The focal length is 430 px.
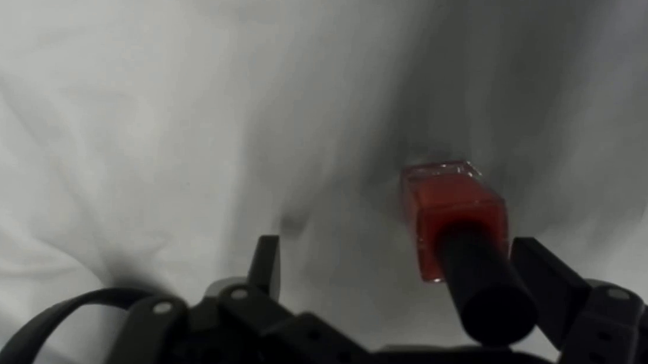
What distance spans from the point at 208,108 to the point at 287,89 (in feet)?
0.10

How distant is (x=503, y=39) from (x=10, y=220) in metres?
0.21

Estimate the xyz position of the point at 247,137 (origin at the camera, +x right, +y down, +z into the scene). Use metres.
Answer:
(-0.030, -0.018, 0.170)

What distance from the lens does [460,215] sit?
131 mm

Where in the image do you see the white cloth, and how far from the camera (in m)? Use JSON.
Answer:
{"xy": [114, 125], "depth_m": 0.171}

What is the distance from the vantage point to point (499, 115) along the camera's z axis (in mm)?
162

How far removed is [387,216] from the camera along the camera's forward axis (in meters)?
0.18

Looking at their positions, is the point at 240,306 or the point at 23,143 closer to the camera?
the point at 240,306

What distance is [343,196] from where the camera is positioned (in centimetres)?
17.6

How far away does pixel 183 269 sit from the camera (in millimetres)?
193

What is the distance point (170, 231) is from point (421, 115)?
0.12 metres

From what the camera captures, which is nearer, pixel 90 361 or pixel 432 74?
pixel 432 74

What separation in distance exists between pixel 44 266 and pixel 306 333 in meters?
0.16

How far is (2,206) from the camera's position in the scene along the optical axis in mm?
186

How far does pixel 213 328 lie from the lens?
0.359ft

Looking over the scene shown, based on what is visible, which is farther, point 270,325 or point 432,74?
point 432,74

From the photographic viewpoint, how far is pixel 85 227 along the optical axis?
0.19 m

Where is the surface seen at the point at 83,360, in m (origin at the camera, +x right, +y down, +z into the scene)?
(-0.121, 0.090, 0.213)
